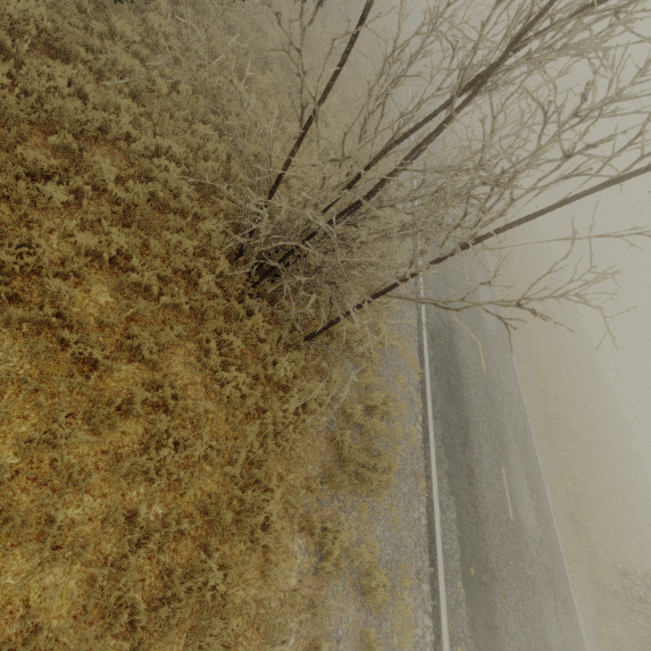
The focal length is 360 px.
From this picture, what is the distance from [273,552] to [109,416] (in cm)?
323

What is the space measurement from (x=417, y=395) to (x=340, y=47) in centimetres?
1804

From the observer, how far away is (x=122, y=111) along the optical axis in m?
6.46

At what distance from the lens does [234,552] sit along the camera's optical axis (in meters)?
5.66

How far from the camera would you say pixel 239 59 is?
1099 cm

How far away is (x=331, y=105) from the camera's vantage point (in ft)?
47.7

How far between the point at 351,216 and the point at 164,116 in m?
5.17

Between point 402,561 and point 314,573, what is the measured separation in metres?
2.38

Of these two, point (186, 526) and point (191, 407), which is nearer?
point (186, 526)

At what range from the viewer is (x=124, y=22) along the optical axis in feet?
24.7

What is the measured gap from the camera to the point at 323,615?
226 inches

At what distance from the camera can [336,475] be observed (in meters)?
6.84

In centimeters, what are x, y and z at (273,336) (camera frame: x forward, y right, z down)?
(752, -109, 22)

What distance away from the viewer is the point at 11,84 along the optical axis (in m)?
5.96

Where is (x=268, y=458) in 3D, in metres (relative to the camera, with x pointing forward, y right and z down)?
(6.67, -1.03, 2.38)

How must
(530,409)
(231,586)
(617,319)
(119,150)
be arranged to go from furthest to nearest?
(617,319) > (530,409) > (119,150) > (231,586)

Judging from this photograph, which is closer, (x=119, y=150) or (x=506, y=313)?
(x=119, y=150)

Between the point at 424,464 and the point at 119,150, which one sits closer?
the point at 119,150

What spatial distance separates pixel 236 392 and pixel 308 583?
3313 mm

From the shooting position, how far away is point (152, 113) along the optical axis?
7634 millimetres

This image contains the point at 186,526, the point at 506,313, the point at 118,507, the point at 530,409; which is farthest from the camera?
the point at 506,313

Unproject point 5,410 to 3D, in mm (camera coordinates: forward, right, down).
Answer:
(4278, -3790, 998)
